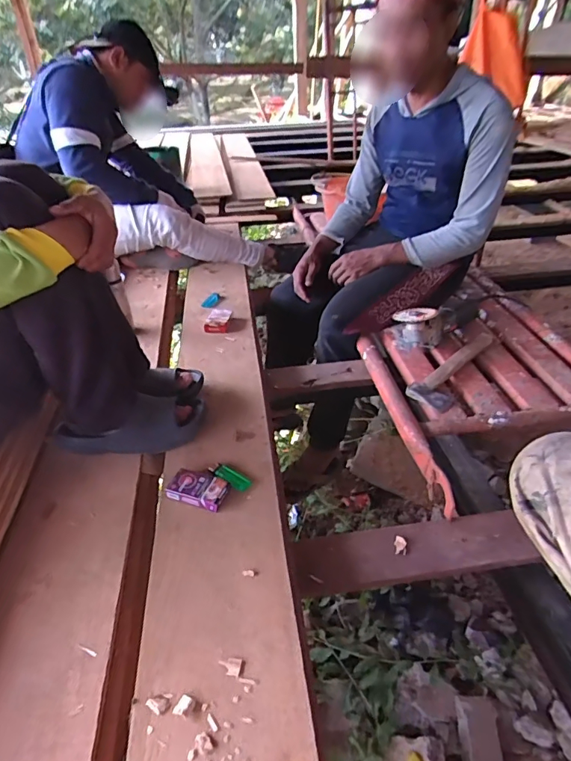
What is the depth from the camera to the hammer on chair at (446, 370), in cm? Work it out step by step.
Opposite edges: (410, 398), (494, 337)
Real span parallel to the image plane: about 23.2 cm
Apparent span = sqrt((494 - 410)^2 + (398 - 337)^2) = 104 px
Focal length: about 460 px
Distance from the camera = focal length * real span / apparent span = 460 * 23.2 / 104 = 102.6 cm
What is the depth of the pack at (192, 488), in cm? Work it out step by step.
Opposite edges: (171, 479), (226, 496)
Real span parallel to the image plane: about 9.3 cm
Apparent span = sqrt((226 - 171)^2 + (496 - 479)^2) = 58 px
Distance from the camera = focal length * real span / apparent span = 460 * 9.3 / 58 = 73.8 cm
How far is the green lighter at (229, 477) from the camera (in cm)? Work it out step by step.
Opposite edges: (216, 465), (249, 489)
Real span parallel to the image plane: about 6.9 cm
Apparent span = sqrt((249 - 216)^2 + (489 - 465)^2) = 41 px
Distance from the camera = focal length * real span / apparent span = 460 * 6.9 / 41 = 77.4 cm
